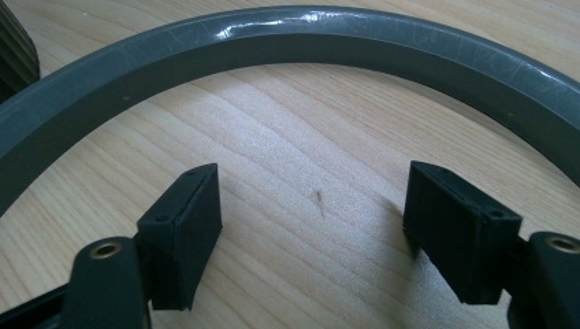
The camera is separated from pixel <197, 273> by 7 cm.
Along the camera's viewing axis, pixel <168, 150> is 12 cm out.
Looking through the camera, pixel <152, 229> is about 6 cm away.
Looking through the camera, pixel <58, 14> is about 17 cm away.
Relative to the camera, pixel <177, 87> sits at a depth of 14 cm.
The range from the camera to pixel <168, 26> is 12 cm.
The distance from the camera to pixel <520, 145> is 12 cm.
